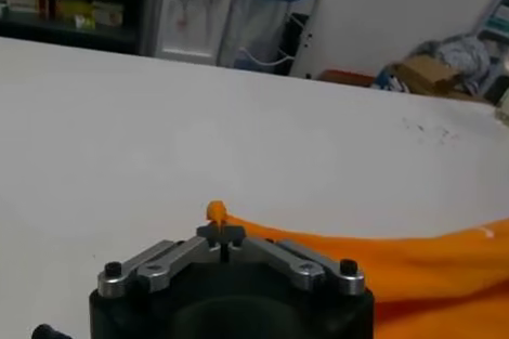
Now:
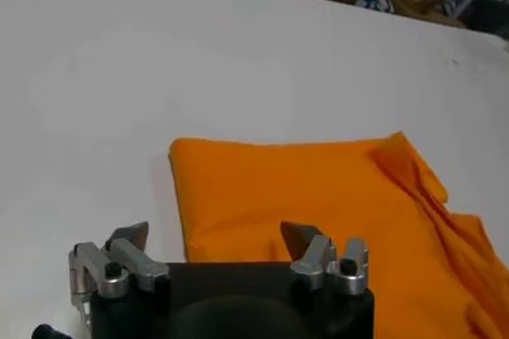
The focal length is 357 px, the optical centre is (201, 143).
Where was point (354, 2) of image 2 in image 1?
[368, 86]
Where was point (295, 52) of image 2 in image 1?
[216, 117]
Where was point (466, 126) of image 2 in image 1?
[413, 189]
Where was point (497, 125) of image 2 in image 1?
[459, 189]
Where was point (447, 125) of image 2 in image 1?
[387, 187]
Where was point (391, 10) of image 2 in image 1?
[406, 92]
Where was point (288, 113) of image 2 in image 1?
[179, 171]
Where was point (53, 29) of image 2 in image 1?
out of view
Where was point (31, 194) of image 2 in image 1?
out of view
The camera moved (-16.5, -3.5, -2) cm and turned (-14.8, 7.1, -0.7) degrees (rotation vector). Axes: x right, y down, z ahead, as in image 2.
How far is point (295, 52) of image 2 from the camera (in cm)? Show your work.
In image 1: (216, 117)
Lens distortion: small
With the camera's turn undone = (216, 117) rotated by (14.8, -7.1, 0.7) degrees = (172, 20)
Disparity in x = 172 - 295 = -123 px
Pixels from centre = 172 - 201 = -29 px
Depth = (focal length * move right - pixels from centre * move ahead) / disparity = (357 * (-16.5) - (-29) * (-2)) / (-123) = (-5890.5 - 58) / (-123) = -5948.5 / (-123) = 48.4 cm
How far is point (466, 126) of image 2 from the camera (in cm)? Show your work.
In image 1: (413, 189)
Lens distortion: small
With the camera's turn undone = (413, 189) rotated by (14.8, -7.1, 0.7) degrees = (357, 98)
Disparity in x = 357 - 466 = -109 px
Pixels from centre = 357 - 201 = 156 px
Depth = (focal length * move right - pixels from centre * move ahead) / disparity = (357 * (-16.5) - 156 * (-2)) / (-109) = (-5890.5 - (-312)) / (-109) = -5578.5 / (-109) = 51.2 cm
